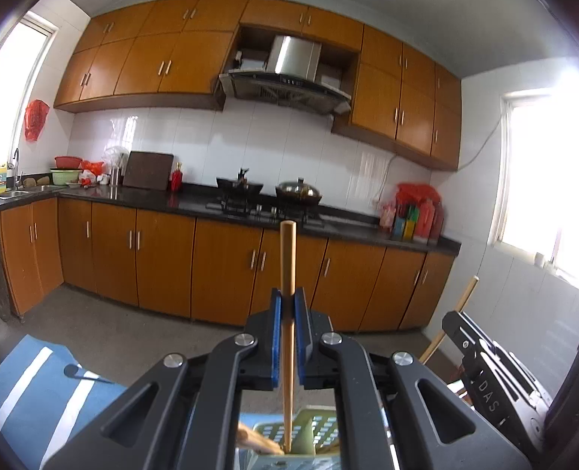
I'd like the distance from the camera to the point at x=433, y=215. About 155.4 centimetres.
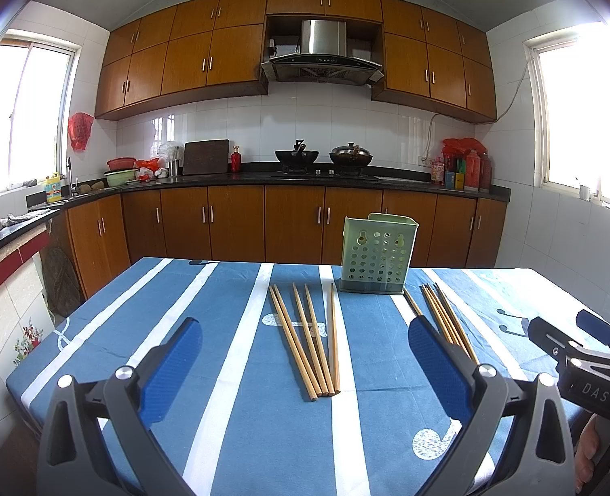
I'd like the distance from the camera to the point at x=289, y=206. About 151.1 centimetres.
